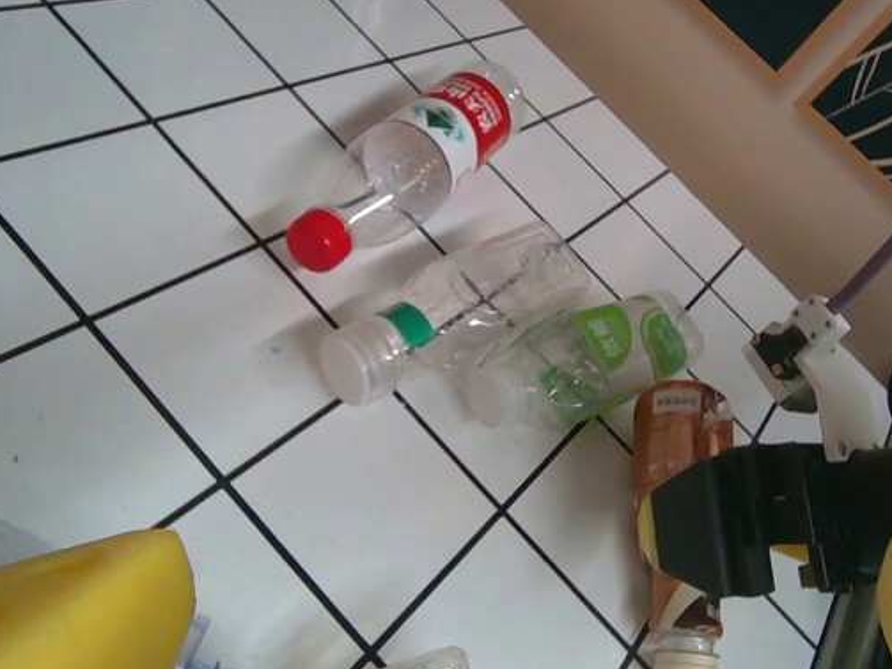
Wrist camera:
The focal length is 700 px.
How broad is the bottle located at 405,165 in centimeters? 6.4 cm
